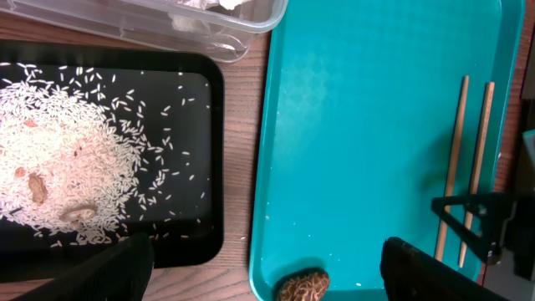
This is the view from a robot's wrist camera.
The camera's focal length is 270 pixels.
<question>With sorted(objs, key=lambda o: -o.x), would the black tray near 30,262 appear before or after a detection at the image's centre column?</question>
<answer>after</answer>
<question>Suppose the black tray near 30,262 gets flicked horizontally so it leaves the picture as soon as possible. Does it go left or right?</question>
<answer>left</answer>
